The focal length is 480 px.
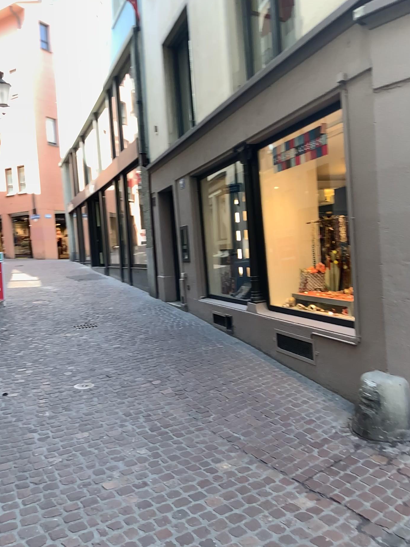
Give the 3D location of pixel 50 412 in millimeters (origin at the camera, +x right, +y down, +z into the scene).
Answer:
(-1386, 1241, 4259)

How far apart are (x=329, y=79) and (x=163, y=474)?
3.43 metres

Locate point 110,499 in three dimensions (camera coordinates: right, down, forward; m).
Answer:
(-0.58, 1.38, 2.89)

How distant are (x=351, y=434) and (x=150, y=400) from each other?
6.13ft

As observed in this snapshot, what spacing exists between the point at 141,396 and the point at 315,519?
2333 mm

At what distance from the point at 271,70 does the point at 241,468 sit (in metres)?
3.76

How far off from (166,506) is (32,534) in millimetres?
747

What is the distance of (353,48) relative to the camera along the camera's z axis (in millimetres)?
3778

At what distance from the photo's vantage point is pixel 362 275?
13.0 feet

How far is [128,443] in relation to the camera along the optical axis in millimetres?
3642

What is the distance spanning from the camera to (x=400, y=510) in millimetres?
2742

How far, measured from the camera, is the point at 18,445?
362 centimetres

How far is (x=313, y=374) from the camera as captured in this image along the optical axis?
4838 mm

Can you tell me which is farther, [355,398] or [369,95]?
[355,398]

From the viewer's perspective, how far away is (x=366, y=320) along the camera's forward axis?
3.95m

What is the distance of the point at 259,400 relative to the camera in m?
4.41

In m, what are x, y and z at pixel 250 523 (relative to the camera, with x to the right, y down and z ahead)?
(0.26, 1.40, 2.64)

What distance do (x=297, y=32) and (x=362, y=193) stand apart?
1831 millimetres

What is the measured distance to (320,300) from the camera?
485cm
